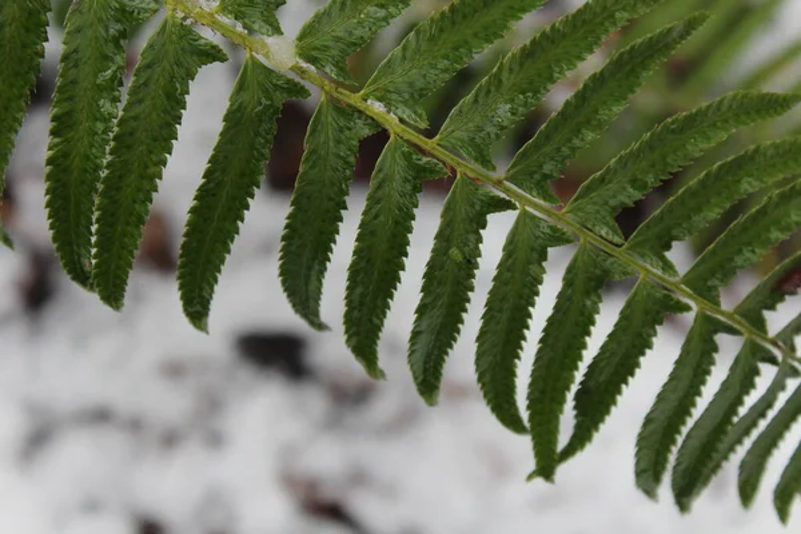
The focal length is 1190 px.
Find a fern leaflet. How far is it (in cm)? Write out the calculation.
Pixel: (143, 150)
Edge pixels: (100, 297), (180, 22)
Apparent span = √((180 - 100)² + (297 - 22)²) = 286 px
True span ≈ 4.7 cm
Depth = focal length · true span / apparent span = 1190 · 4.7 / 286 = 19.6 cm
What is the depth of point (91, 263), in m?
0.205
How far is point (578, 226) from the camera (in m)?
0.208
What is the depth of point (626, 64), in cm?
20.1
